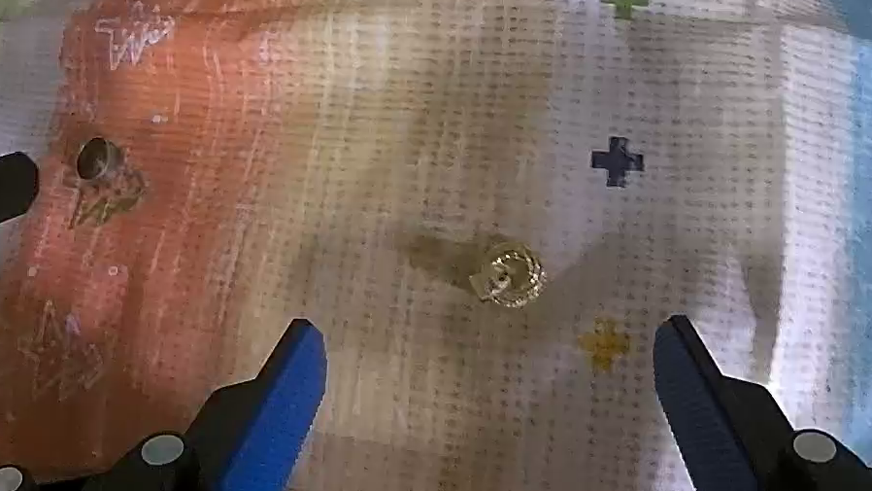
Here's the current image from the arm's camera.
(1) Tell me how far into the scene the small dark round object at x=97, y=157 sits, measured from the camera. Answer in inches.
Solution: It's 7.8 inches away.
